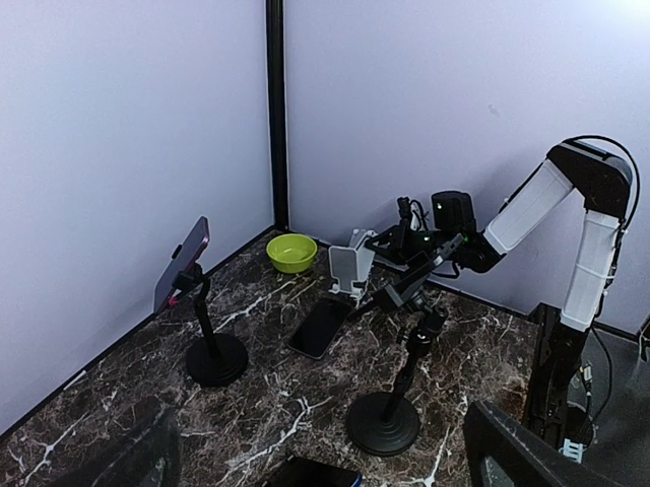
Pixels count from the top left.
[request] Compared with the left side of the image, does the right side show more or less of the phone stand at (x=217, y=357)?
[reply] Less
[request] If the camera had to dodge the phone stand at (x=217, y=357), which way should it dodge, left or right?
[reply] Right
